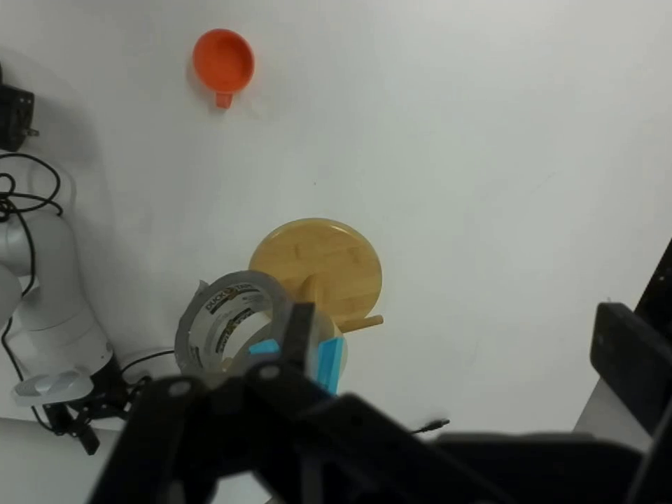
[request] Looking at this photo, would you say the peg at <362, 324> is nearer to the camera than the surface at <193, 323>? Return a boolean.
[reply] False
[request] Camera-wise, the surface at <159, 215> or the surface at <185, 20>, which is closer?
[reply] The surface at <185, 20>.
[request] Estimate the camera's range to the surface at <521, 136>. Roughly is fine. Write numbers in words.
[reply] Five hundred fifty-two millimetres.
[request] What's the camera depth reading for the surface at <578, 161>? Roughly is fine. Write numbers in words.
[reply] Five hundred sixty-two millimetres.
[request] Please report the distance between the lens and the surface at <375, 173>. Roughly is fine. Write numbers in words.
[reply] Five hundred seventy-seven millimetres.
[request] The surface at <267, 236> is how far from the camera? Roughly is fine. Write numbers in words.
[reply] Six hundred nineteen millimetres.
